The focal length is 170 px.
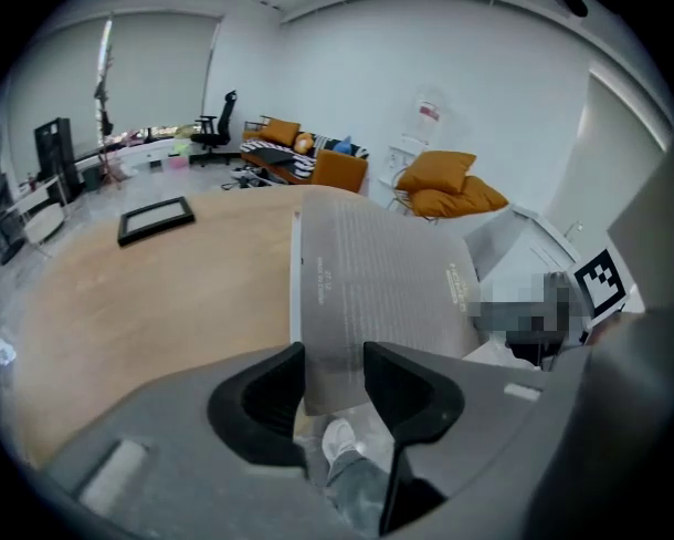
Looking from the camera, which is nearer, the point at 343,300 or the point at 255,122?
the point at 343,300

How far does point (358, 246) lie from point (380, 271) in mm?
27

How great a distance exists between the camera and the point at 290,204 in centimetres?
41.8

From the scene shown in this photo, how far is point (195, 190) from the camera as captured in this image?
1.27 meters

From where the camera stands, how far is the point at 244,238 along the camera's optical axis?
0.28 meters

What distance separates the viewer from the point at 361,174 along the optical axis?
159.5cm

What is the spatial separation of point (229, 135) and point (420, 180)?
9.492ft

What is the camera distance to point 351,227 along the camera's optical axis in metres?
0.14

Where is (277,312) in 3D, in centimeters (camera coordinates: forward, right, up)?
(21.0, -7.7, -5.6)

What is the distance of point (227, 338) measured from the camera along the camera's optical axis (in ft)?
0.55

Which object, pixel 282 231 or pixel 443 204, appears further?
pixel 443 204

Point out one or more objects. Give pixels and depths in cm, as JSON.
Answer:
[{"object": "book", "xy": [380, 282], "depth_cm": 12.8}]

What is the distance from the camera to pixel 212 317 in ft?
0.57

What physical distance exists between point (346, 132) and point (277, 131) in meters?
1.08

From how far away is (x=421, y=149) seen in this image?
1.05m

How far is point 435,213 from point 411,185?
0.777 ft

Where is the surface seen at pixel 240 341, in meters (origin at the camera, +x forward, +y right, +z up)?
(0.169, -0.111, -0.083)

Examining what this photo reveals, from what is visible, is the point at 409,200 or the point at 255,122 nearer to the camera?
the point at 409,200
